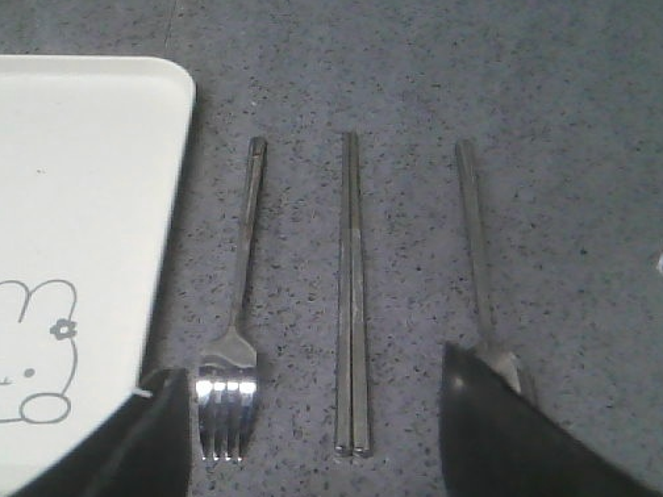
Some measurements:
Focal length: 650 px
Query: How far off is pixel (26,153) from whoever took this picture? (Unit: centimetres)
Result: 36.1 cm
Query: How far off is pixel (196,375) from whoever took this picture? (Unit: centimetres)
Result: 28.2 cm
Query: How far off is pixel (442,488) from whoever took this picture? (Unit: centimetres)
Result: 25.6 cm
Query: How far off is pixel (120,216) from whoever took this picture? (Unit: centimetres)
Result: 33.5 cm
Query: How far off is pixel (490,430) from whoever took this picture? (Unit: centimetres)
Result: 9.2 cm
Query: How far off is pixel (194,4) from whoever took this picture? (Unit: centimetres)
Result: 45.6 cm
